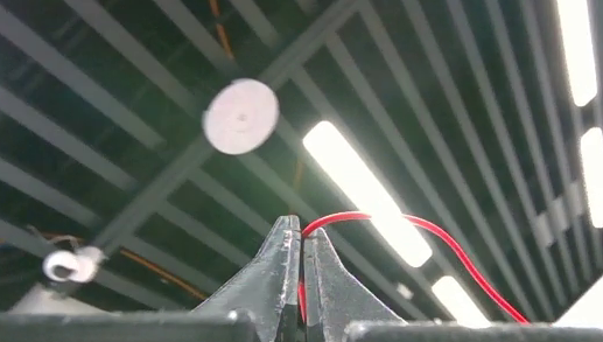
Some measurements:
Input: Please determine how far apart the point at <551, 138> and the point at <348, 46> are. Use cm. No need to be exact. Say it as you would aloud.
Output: one hundred fifty centimetres
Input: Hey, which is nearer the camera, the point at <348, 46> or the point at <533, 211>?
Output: the point at <348, 46>
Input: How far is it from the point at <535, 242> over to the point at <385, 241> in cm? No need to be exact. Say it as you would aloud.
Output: one hundred forty centimetres
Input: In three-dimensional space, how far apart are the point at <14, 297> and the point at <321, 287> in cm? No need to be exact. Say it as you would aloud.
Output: one hundred sixty-five centimetres
